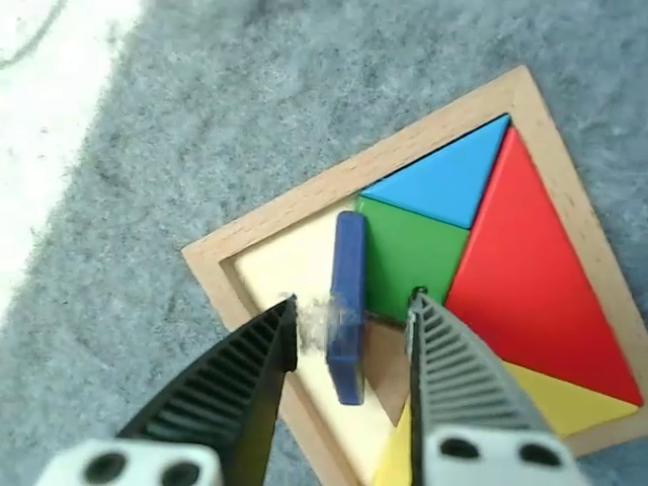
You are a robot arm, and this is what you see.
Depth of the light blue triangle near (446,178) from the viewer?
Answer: roughly 13.5 centimeters
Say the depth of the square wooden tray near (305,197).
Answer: roughly 14.3 centimeters
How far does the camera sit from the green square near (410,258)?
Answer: roughly 14.2 centimeters
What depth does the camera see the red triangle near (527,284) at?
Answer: roughly 13.9 centimeters
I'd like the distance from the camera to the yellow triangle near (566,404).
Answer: roughly 14.6 centimeters
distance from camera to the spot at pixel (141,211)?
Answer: roughly 16.1 centimeters
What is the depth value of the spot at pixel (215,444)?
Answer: roughly 8.1 centimeters
